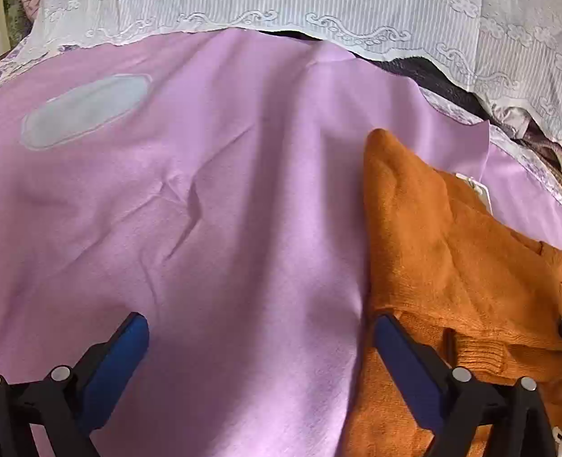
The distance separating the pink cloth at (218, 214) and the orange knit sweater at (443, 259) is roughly 13.5 cm.
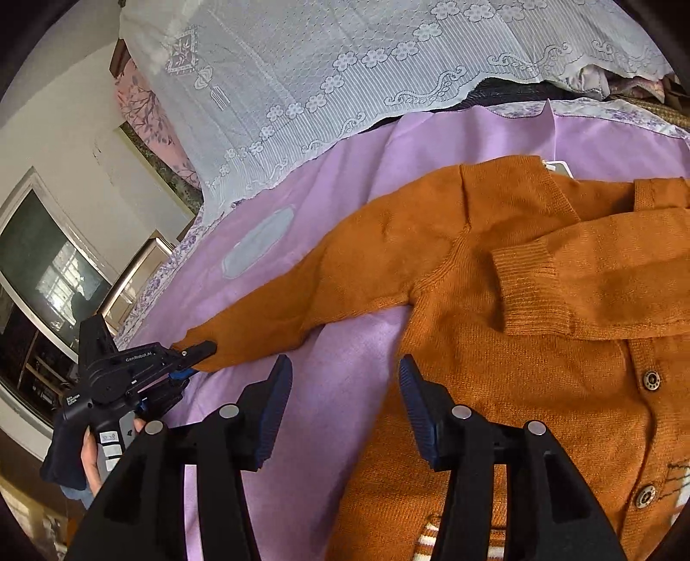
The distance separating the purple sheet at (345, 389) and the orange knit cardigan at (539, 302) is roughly 12.4 cm.
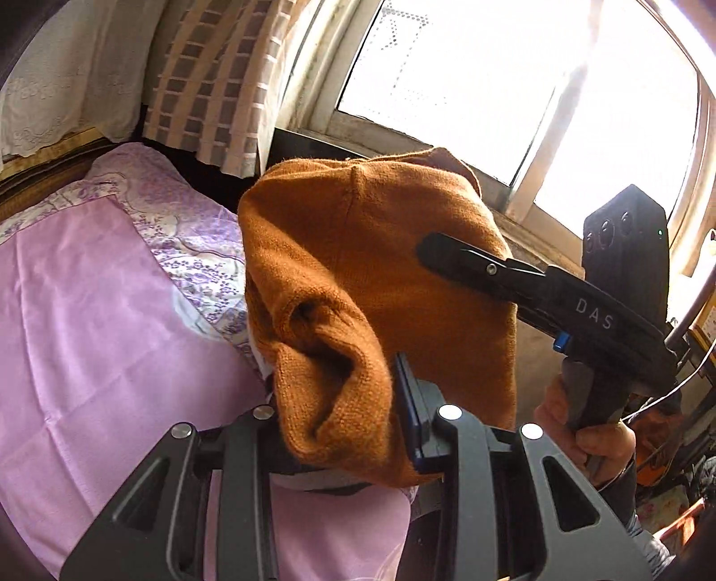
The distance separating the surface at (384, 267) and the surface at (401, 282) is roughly 1.2 cm.
